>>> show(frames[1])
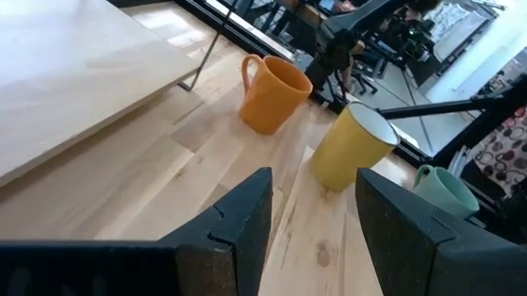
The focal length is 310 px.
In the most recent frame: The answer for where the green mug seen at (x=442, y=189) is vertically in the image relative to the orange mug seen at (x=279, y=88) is down.
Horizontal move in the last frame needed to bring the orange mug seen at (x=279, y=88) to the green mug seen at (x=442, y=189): right.
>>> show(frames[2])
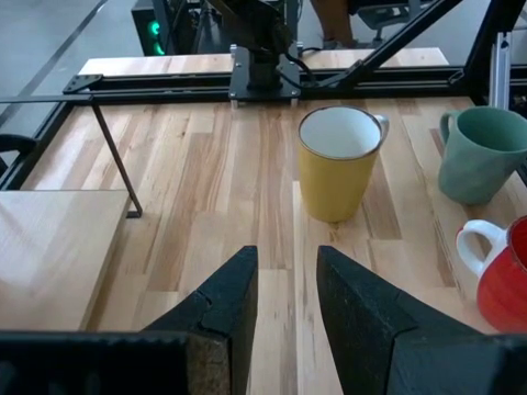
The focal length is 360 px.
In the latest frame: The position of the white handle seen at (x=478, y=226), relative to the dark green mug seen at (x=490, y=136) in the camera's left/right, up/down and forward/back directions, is 8.5 centimetres left, 10.6 centimetres down and 11.1 centimetres back.
